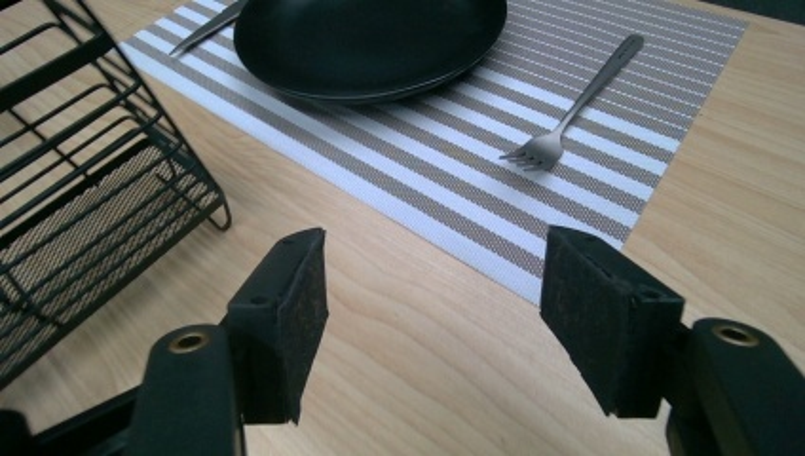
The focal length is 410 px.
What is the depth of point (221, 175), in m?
0.278
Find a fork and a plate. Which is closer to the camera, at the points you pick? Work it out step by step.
Fork: at (574, 103), depth ≈ 28.6 cm
Plate: at (371, 44), depth ≈ 33.1 cm
Comparison: 28.6 < 33.1
Closer to the camera: fork
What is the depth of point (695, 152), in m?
0.255
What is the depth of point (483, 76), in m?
0.309
